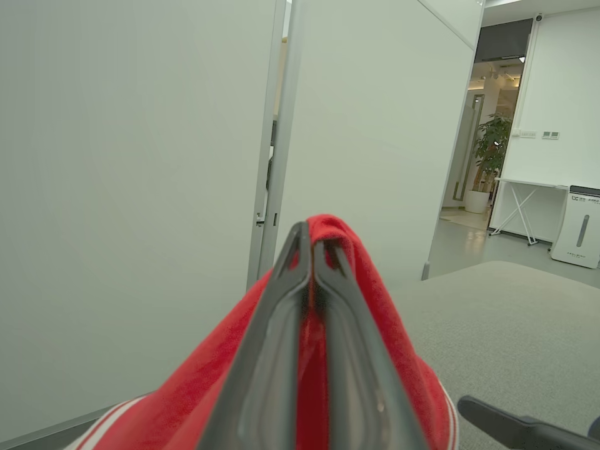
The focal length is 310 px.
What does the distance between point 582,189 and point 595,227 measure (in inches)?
12.39

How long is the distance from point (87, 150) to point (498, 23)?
14.555 ft

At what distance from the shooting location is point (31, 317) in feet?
1.699

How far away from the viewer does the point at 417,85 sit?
41.25 inches

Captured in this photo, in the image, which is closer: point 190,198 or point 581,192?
point 190,198

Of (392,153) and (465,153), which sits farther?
(465,153)

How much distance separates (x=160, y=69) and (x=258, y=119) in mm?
226

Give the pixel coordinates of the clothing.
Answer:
[183, 400]

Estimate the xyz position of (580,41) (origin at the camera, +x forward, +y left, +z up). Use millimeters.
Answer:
(2676, -2644, 1730)

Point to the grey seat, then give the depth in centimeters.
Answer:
(527, 324), 62.1 centimeters

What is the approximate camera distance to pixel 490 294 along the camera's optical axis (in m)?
0.764

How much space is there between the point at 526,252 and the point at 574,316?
2.668 meters

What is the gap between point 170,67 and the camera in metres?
0.559

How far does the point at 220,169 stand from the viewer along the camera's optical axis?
2.227 ft

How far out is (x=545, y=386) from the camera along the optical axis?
444 mm

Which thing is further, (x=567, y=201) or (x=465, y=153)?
(x=465, y=153)

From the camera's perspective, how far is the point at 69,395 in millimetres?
589

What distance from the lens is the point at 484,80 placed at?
3814mm

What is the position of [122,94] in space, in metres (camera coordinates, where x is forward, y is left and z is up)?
(0.522, 0.309, 0.227)
